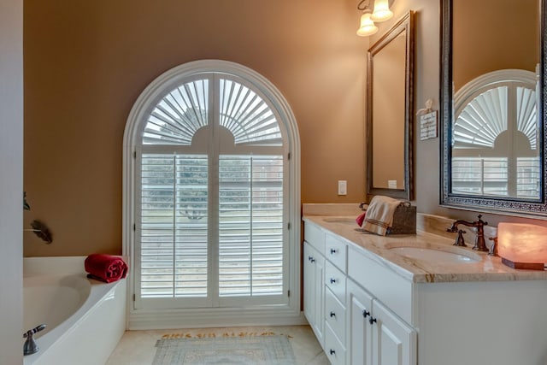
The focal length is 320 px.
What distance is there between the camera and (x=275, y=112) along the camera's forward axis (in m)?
2.64

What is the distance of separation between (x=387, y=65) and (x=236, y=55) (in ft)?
3.91

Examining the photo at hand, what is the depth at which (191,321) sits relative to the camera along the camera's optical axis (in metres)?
2.57

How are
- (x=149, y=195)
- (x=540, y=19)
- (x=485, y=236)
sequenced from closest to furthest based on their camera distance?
(x=540, y=19)
(x=485, y=236)
(x=149, y=195)

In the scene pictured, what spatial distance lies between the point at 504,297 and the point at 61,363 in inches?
75.0

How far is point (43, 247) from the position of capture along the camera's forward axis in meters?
2.49

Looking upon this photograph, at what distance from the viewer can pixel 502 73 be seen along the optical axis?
1407 millimetres

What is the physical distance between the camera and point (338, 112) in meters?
2.71

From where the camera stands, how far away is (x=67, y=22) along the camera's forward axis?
2496 mm

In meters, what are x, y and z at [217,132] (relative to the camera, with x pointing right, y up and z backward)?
(-0.45, 0.40, -2.57)

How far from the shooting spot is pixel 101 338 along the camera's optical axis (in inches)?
79.4

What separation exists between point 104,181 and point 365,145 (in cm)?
215

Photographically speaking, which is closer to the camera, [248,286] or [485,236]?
[485,236]

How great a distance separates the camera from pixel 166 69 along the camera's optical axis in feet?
8.41

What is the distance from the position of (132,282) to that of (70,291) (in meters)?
0.41

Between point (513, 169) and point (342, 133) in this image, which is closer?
point (513, 169)

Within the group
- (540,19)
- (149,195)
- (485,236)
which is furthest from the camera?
(149,195)

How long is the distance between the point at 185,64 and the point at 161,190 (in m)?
1.02

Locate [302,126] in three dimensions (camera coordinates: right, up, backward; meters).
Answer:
(0.25, 0.47, -2.68)

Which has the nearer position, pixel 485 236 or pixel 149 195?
pixel 485 236

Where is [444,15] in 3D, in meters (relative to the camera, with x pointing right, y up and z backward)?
(0.95, 0.93, -1.78)

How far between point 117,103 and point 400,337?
8.19ft

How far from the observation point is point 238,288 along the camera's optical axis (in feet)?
8.51
